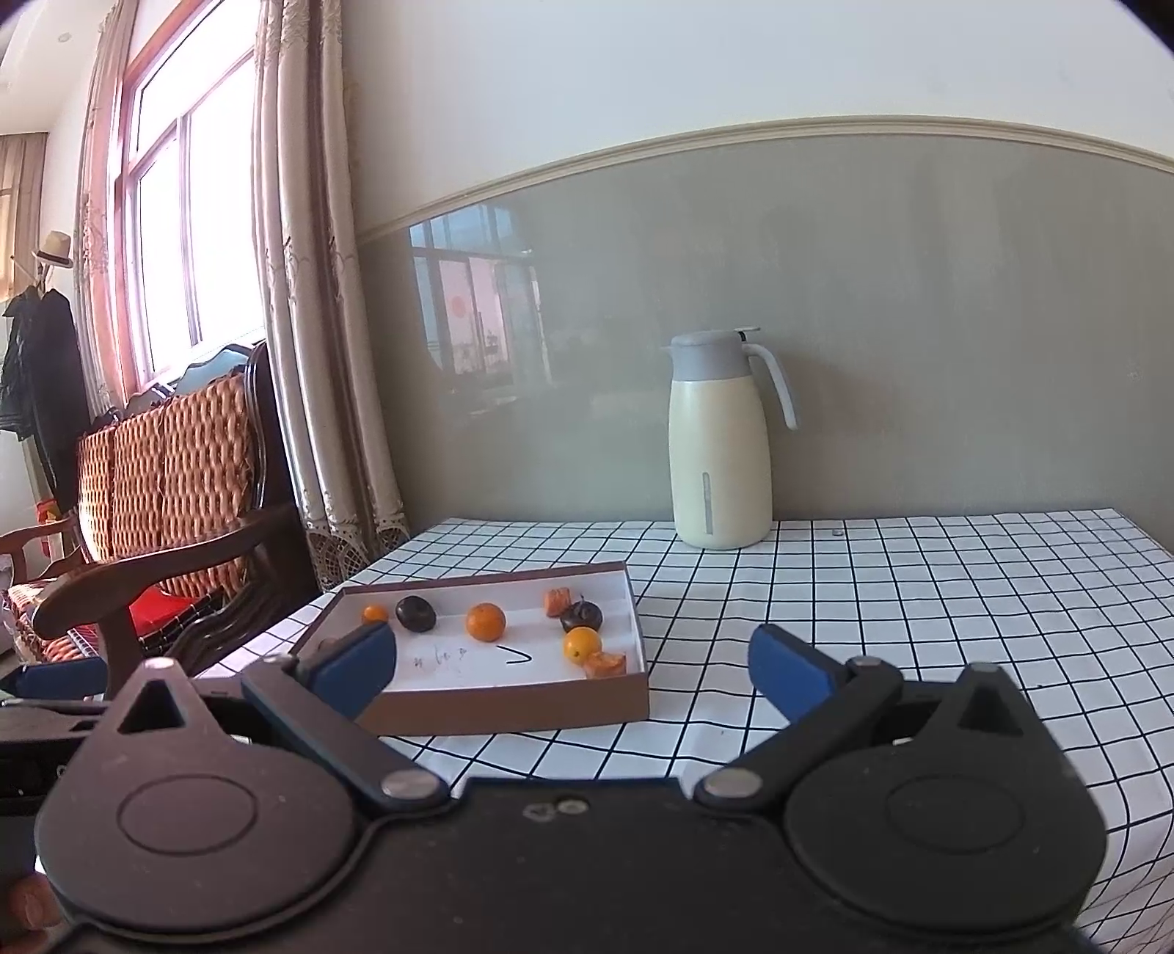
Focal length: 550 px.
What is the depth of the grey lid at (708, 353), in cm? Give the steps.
Physical span ~ 6.0 cm
Edge pixels: (706, 330), (712, 380)
Span in the image = sqrt((712 - 706)**2 + (380 - 330)**2) = 50 px
Depth = focal length * physical span / span in the image = 550 * 6.0 / 50 = 66.0 cm
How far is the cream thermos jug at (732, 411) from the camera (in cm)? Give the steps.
Physical span ~ 26.9 cm
Edge pixels: (730, 330), (736, 547)
Span in the image = sqrt((736 - 730)**2 + (547 - 330)**2) = 217 px
Depth = focal length * physical span / span in the image = 550 * 26.9 / 217 = 68.2 cm
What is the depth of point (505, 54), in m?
0.69
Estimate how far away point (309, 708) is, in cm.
7.0
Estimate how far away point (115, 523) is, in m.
1.33
